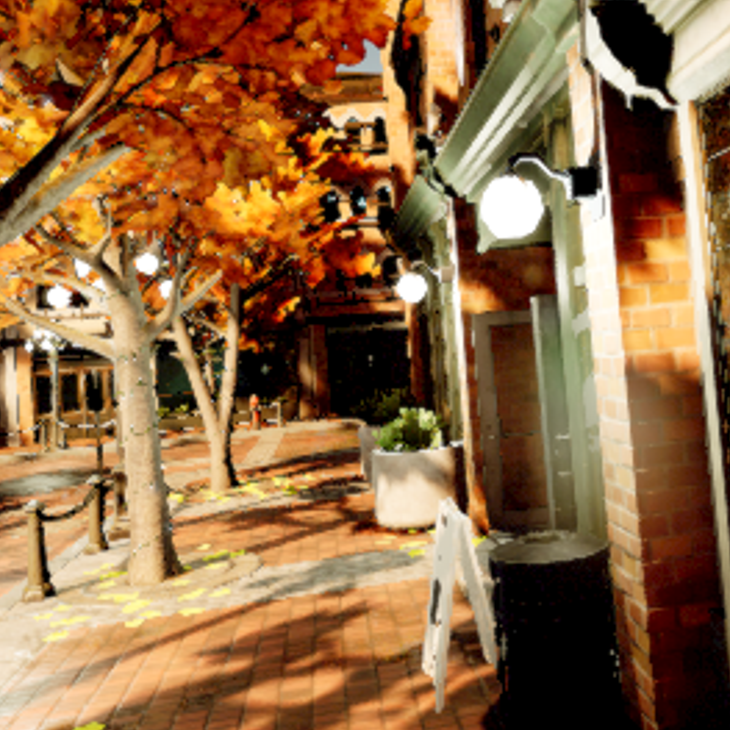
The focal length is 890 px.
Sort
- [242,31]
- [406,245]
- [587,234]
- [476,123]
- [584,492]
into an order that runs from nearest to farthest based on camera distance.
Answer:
1. [242,31]
2. [587,234]
3. [584,492]
4. [476,123]
5. [406,245]

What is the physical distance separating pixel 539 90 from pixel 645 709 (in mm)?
3619

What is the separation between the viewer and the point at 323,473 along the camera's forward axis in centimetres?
1589

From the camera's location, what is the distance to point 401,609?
7103 mm

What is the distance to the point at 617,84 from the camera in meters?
4.01

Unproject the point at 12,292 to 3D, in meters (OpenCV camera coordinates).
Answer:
(-3.39, -0.78, 9.76)

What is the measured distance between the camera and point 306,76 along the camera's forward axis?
361 centimetres

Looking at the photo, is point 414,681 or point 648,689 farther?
point 414,681

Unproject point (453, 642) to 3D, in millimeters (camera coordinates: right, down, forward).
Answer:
(651, 1843, 6130)

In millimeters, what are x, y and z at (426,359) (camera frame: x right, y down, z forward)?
(1051, -124, 13957)

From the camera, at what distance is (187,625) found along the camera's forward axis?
7.50 metres

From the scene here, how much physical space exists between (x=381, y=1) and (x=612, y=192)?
141 cm

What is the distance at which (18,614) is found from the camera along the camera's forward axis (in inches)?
335

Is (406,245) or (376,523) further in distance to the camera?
(406,245)

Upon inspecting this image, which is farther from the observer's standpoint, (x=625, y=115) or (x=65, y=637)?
(x=65, y=637)

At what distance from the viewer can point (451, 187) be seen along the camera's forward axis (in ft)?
29.7

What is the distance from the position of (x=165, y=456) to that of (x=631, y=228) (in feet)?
67.6

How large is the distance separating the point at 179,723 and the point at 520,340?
4997 millimetres

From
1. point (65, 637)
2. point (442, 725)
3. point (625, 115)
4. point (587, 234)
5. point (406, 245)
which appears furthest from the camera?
point (406, 245)

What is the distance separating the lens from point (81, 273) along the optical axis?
459 inches

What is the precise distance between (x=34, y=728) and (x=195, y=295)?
419cm

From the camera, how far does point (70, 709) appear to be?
6.02 metres

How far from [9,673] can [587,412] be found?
14.4ft
